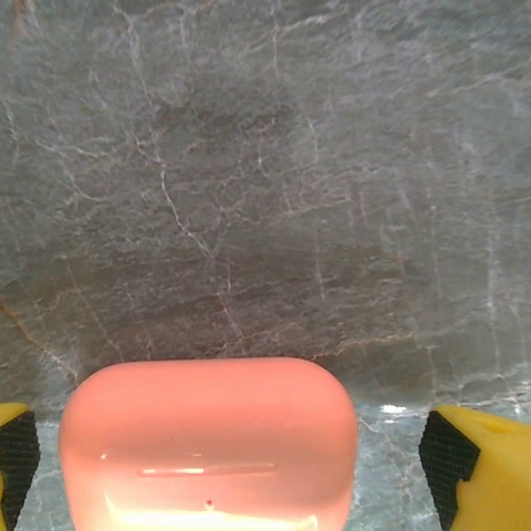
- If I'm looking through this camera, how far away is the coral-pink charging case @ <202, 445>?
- About 8 cm
